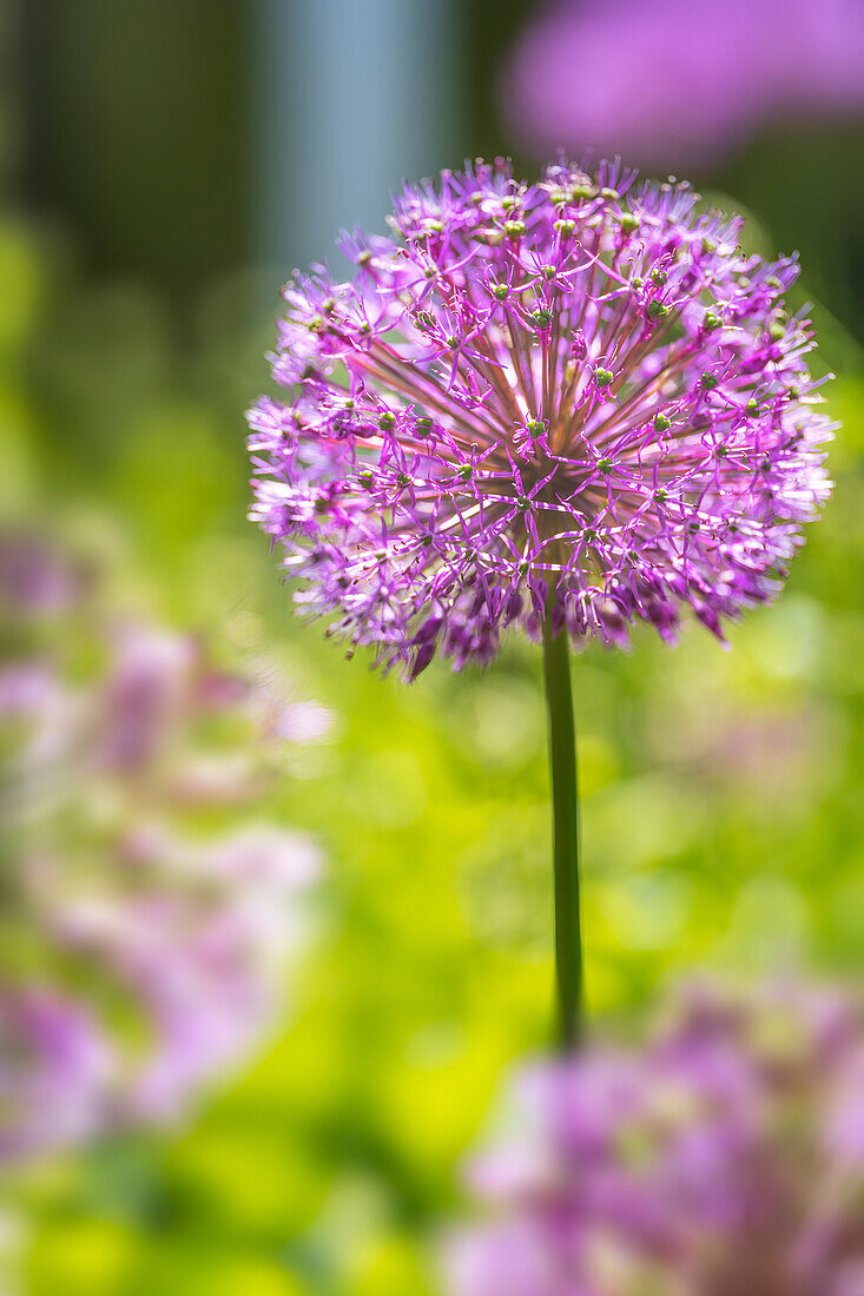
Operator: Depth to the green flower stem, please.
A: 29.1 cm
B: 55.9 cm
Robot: A
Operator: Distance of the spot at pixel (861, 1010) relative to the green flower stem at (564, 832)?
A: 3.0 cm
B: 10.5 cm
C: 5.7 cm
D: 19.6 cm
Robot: B
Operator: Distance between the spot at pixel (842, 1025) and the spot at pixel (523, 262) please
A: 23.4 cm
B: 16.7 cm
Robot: B
